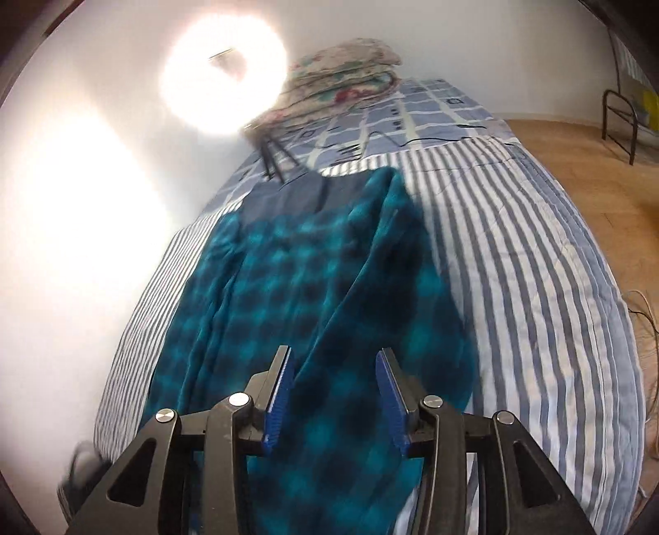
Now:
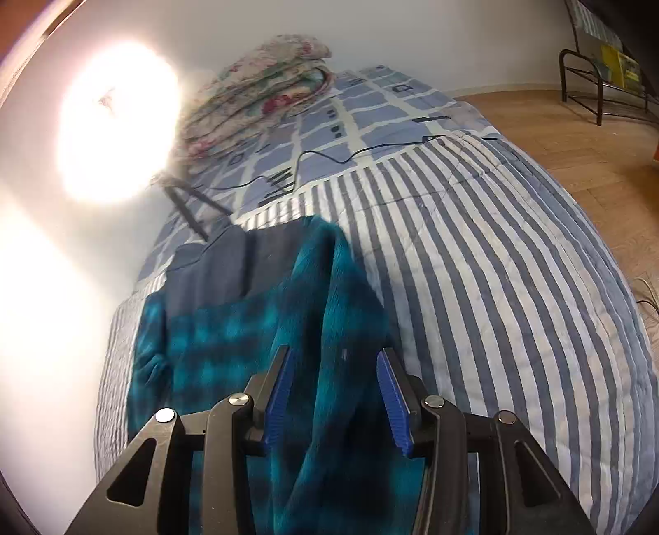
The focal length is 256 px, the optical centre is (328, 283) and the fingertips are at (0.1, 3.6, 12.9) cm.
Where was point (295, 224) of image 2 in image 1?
[363, 173]
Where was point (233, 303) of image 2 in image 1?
[308, 214]
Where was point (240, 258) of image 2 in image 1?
[318, 189]
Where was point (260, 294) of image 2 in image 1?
[332, 209]
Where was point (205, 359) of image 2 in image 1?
[277, 247]
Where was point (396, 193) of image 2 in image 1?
[435, 166]
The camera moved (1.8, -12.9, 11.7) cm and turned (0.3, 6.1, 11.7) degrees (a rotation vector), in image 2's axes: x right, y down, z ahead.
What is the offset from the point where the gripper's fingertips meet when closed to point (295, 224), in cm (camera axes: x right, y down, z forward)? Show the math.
In image 1: (363, 173)
Lens distortion: too large to triangulate
Depth: about 33.9 cm
Right of the camera: about -4.5 cm
Down from the camera: about -8.0 cm
Offset = (right, down, depth) - fingertips = (-4.5, -8.0, 33.9) - (0.1, 3.6, 12.9) = (-4.6, -11.6, 21.0) cm
Between the fingers? no
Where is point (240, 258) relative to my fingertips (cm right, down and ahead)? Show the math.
In image 1: (318, 189)
Lens distortion: too large to triangulate
Depth: about 34.0 cm
Right of the camera: about -12.3 cm
Down from the camera: about -3.6 cm
Offset = (right, down, depth) - fingertips = (-12.3, -3.6, 34.0) - (0.1, 3.6, 12.9) = (-12.4, -7.2, 21.1) cm
Between the fingers? no
